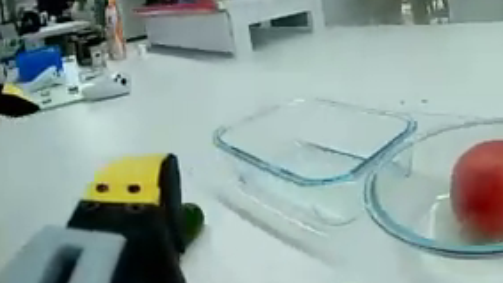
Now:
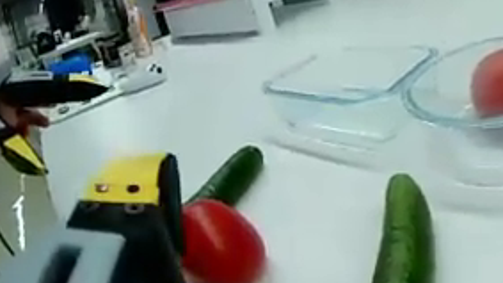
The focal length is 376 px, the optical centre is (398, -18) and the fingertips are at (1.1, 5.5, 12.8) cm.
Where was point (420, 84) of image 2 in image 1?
[389, 168]
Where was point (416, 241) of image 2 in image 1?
out of view
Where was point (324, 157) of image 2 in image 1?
[271, 230]
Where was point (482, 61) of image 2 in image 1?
[468, 151]
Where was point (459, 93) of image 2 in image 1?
[436, 179]
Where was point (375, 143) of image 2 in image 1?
[331, 225]
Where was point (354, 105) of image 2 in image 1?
[309, 186]
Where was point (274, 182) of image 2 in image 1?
[214, 250]
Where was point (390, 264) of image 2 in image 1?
out of view
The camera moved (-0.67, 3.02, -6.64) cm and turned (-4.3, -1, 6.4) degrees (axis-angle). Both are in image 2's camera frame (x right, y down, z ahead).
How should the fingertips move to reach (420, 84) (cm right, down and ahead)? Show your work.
Match in image 1: (389, 168)
Lens distortion: too large to triangulate
Depth by eye ≈ 34.1 cm
Right of the camera ≈ 2.0 cm
Down from the camera ≈ 9.5 cm
Offset = (right, down, depth) - fingertips = (2.0, 9.5, 34.1) - (1.1, 5.5, 12.8) = (0.9, 4.0, 21.3) cm
Between the fingers? no
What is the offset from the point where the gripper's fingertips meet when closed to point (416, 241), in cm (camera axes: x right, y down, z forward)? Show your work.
Match in image 1: out of view, so can't triangulate
Depth by eye ≈ 17.8 cm
Right of the camera ≈ 1.0 cm
Down from the camera ≈ 14.8 cm
Offset = (right, down, depth) - fingertips = (1.0, 14.8, 17.8) - (1.1, 5.5, 12.8) = (-0.1, 9.3, 5.0) cm
Between the fingers? no
